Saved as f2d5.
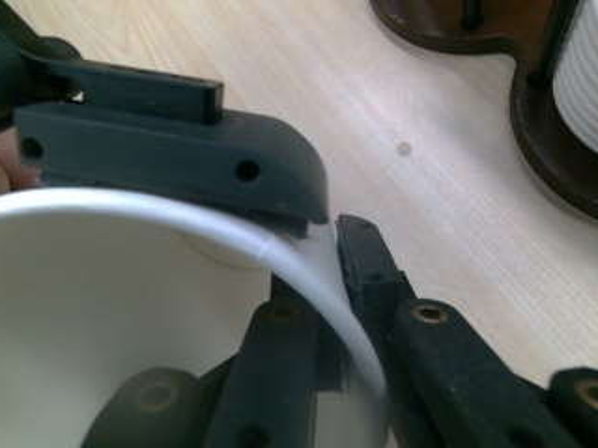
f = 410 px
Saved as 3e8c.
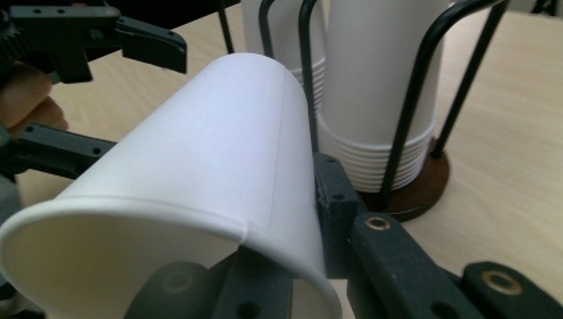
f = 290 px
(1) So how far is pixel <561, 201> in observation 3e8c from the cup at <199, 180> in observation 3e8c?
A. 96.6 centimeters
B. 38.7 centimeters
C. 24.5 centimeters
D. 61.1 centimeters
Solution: C.
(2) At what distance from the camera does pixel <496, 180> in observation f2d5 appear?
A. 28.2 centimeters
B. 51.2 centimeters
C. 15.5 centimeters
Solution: C.
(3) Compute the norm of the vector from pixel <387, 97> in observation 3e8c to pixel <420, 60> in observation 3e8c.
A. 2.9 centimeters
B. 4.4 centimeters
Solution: A.
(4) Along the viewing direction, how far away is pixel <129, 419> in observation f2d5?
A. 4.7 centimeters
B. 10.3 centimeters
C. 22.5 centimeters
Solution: A.
